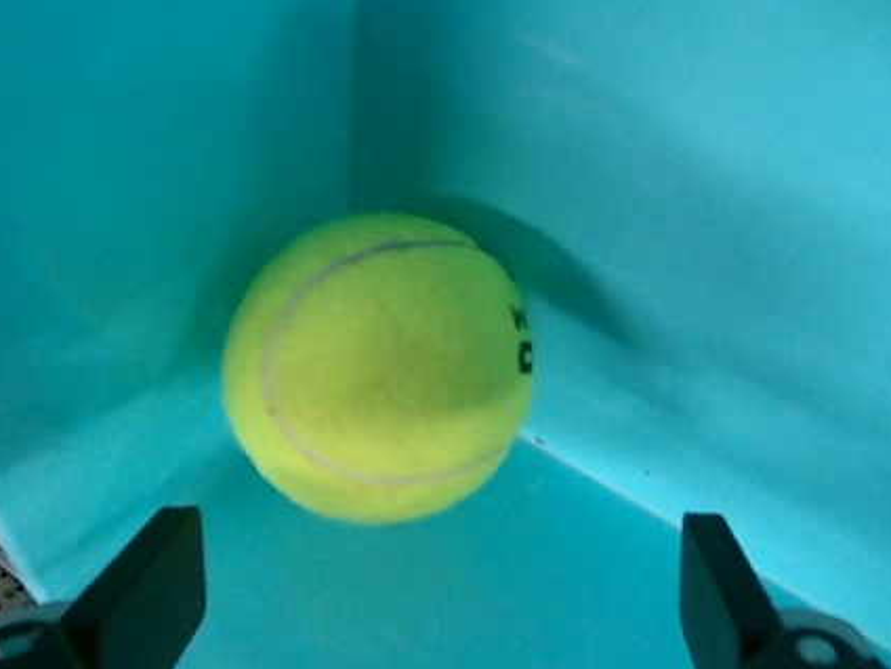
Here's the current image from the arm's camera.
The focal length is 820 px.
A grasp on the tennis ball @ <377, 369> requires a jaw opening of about 6.3 cm.
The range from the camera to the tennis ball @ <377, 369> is 15.4 cm.
